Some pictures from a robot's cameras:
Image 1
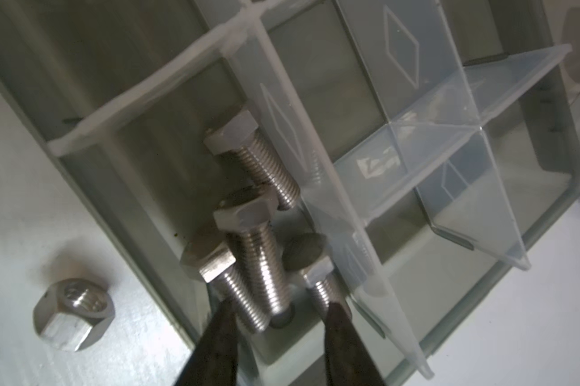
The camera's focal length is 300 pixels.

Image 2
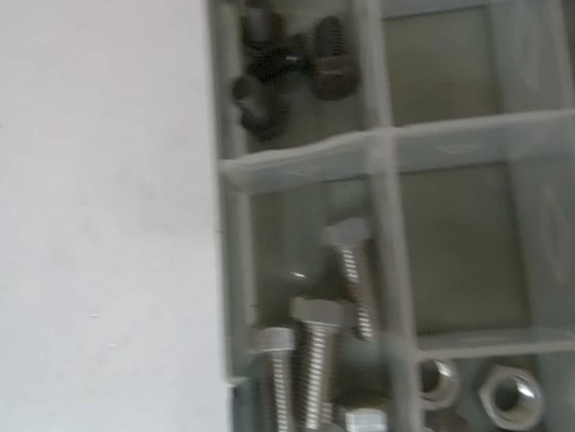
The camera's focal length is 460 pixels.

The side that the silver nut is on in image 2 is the right.
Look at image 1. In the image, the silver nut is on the left.
